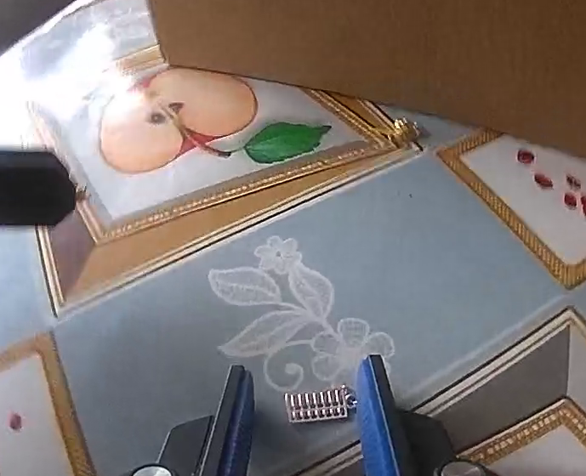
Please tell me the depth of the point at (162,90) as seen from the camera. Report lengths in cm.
22.7 cm
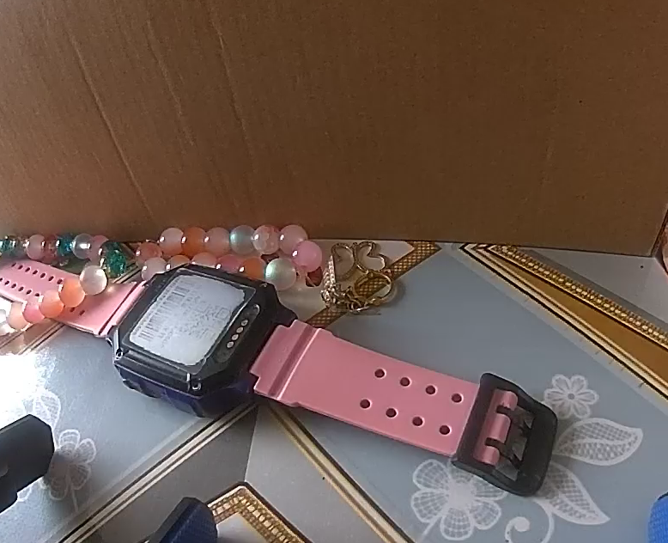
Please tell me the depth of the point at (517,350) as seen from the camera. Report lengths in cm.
15.4 cm
